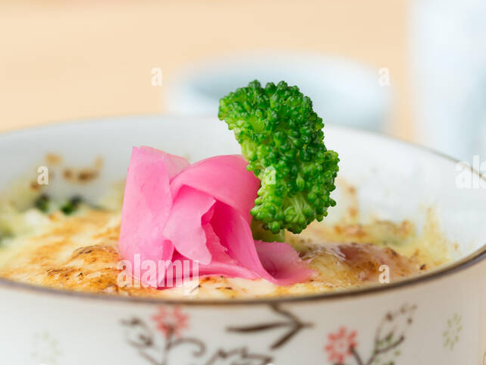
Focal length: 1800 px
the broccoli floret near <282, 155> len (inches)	1.1
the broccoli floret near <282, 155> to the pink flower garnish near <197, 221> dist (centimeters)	2.0
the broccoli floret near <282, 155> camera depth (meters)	0.323
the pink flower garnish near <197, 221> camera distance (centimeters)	32.0
